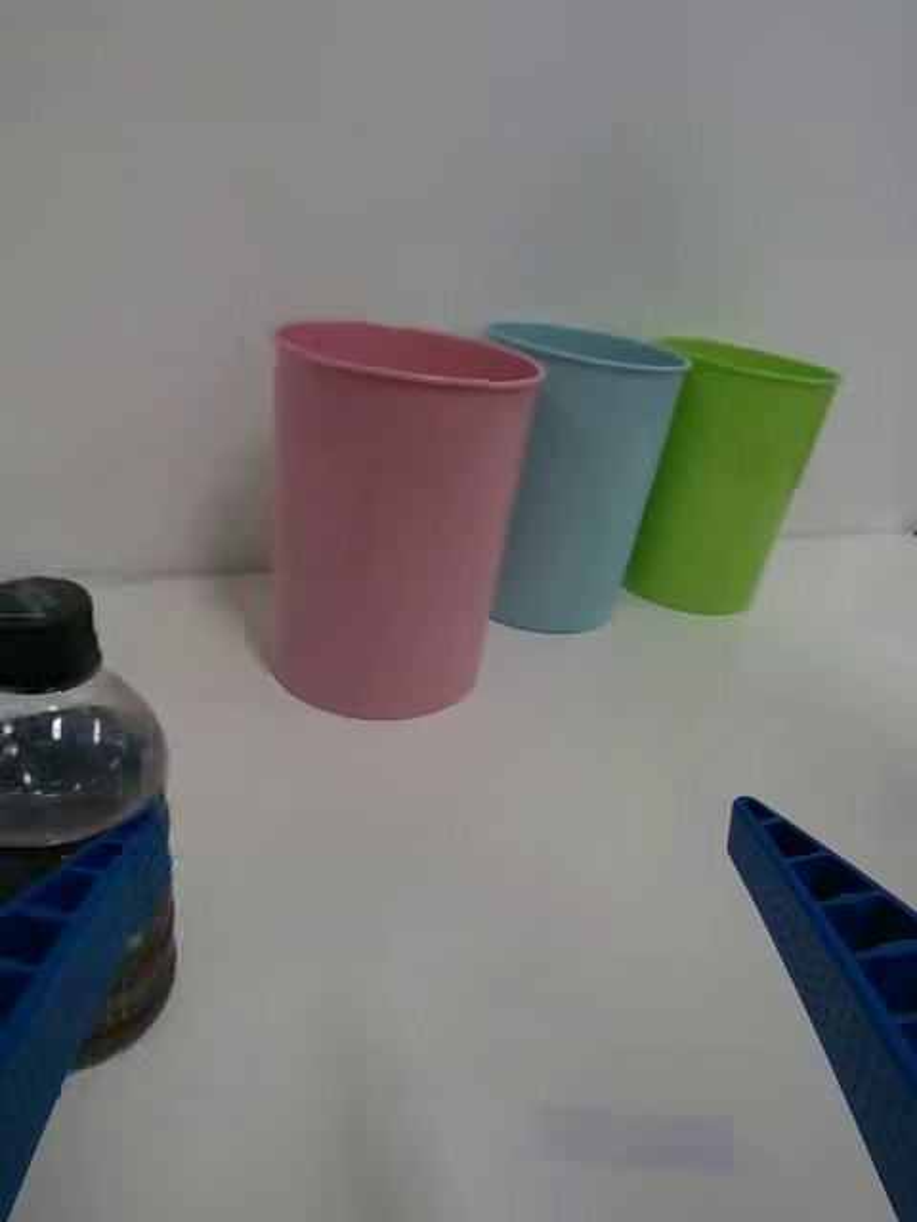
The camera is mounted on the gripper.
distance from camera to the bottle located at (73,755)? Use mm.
About 220 mm
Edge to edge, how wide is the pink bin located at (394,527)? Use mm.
About 145 mm
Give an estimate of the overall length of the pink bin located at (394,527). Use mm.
About 266 mm
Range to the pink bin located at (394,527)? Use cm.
About 42.4 cm
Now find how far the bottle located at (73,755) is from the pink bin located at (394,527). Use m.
About 0.236 m
